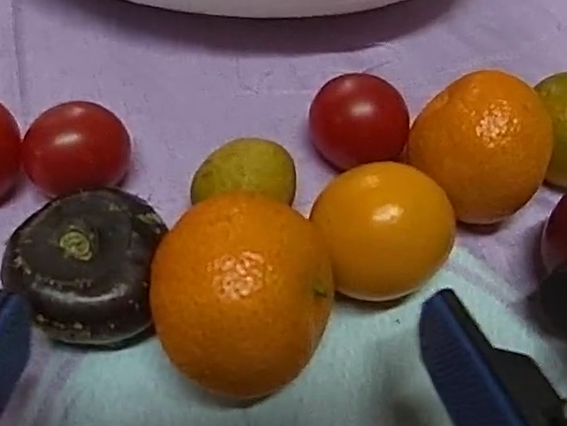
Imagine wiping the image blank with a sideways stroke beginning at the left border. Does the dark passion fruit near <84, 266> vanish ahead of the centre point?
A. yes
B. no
A
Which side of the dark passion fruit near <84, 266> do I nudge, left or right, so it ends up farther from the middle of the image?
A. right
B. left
A
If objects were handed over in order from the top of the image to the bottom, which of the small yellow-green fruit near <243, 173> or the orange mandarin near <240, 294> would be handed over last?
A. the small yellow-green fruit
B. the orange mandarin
B
